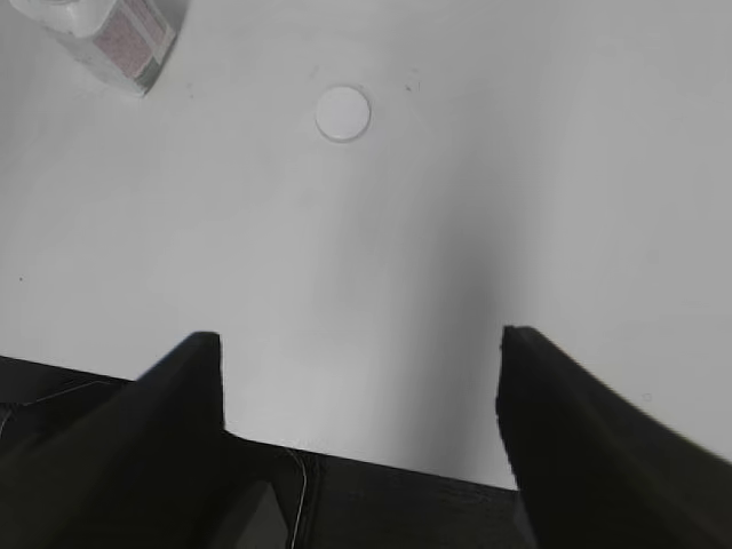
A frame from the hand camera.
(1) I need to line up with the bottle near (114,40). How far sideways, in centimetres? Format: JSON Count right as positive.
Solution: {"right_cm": -14.2}
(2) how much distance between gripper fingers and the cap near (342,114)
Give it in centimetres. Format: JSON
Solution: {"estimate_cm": 30.9}
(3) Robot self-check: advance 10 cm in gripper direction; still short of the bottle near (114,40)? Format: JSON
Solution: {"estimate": true}
